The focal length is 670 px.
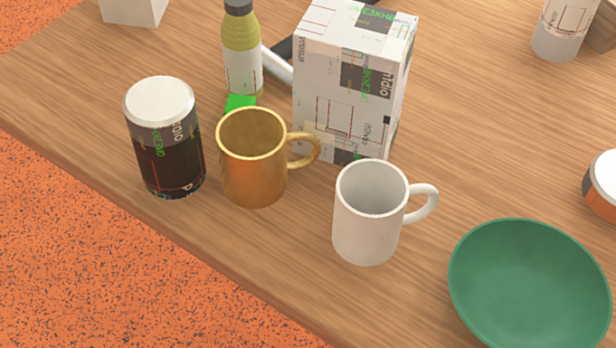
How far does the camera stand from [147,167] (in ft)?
2.171

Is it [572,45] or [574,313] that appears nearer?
[574,313]

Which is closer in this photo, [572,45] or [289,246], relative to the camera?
[289,246]

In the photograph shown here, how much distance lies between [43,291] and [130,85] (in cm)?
66.9

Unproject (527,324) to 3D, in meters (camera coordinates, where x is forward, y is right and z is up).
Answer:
(0.622, 0.204, -0.139)

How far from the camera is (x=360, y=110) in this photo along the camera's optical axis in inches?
25.82

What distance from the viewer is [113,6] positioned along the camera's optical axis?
0.846 m

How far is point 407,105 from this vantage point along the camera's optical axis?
0.793 m

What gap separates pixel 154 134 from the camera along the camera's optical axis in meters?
0.615

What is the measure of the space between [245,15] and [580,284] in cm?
42.7

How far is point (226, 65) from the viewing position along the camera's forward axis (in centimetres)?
75.1

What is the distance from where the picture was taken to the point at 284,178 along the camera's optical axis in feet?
2.273

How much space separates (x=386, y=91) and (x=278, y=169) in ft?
0.433

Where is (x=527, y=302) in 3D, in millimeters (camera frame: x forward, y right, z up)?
(635, 208, -122)

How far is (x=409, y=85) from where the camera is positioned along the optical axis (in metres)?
0.813

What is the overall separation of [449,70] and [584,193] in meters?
0.228
